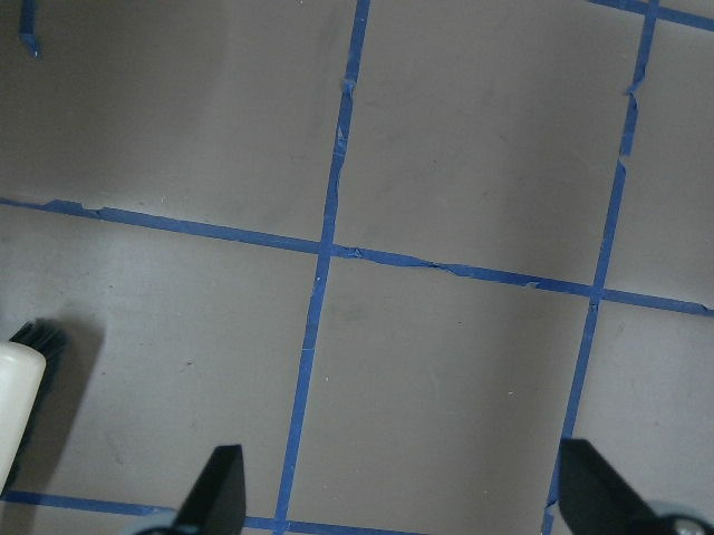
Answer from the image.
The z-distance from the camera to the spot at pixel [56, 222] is 40 centimetres.
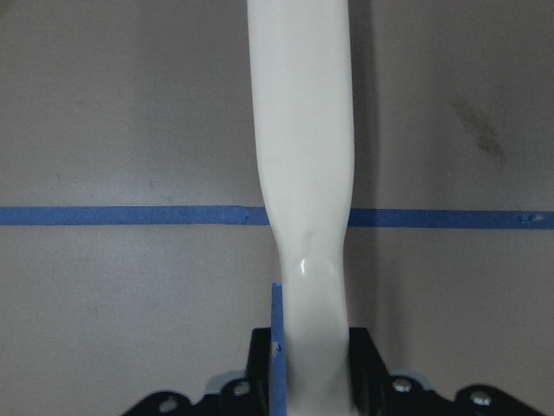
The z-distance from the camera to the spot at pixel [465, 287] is 22 centimetres.
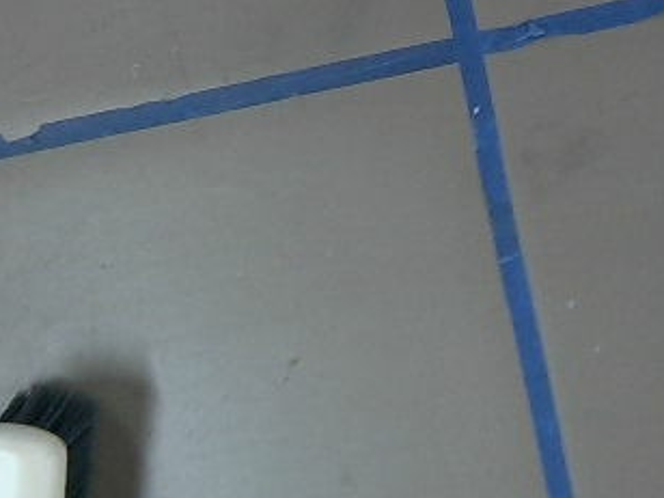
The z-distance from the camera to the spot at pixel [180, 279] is 40 centimetres.
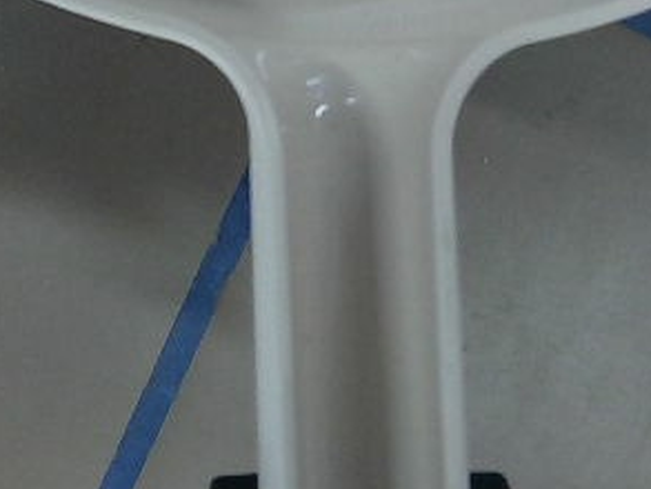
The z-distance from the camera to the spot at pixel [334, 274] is 16 centimetres.
